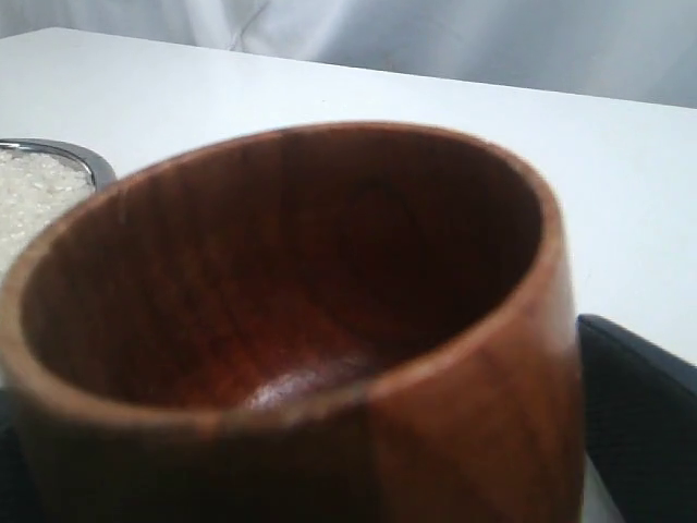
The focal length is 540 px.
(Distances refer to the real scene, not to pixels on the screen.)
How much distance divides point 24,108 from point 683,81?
534 mm

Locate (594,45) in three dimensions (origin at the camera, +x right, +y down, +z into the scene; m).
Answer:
(0.221, -0.174, 0.485)

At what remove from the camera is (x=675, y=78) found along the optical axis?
43.7cm

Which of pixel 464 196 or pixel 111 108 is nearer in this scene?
pixel 464 196

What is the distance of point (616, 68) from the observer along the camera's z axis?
1.558ft

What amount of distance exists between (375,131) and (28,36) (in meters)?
0.919

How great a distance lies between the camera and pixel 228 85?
1.411 ft

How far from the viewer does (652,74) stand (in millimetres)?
451

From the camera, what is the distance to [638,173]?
0.221 metres

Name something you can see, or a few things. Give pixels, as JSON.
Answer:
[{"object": "cup", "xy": [327, 317]}]

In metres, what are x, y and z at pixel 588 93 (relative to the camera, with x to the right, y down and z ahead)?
(0.225, -0.137, 0.505)

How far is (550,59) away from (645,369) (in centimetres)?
50.1

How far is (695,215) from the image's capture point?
19.1cm

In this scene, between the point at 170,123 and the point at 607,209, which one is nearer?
the point at 607,209

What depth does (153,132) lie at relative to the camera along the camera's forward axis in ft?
1.141

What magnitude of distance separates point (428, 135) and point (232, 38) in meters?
0.821

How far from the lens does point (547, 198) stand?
6.1cm

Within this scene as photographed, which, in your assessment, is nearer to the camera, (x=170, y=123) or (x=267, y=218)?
(x=267, y=218)
